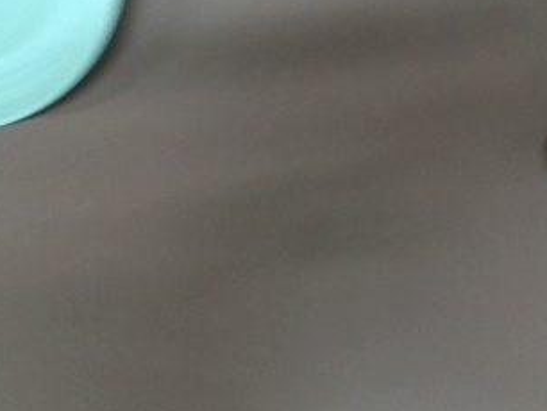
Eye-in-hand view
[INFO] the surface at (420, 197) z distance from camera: 0.401 meters
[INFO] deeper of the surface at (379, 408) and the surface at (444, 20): the surface at (379, 408)
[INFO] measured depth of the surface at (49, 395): 0.454 meters
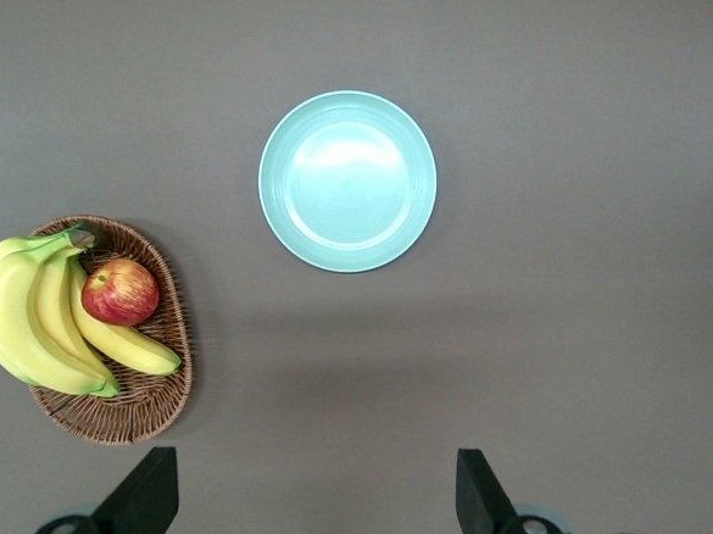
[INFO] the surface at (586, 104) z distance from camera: 0.534 meters
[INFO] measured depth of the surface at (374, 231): 0.548 meters
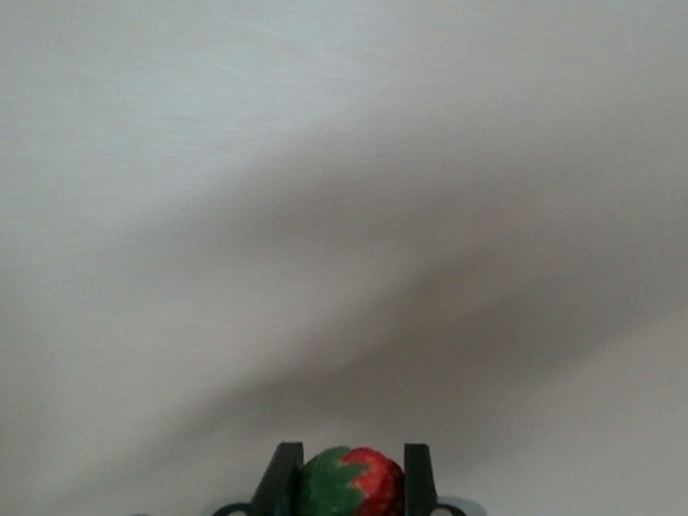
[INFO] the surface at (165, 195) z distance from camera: 0.194 meters
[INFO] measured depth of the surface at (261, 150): 0.192 meters
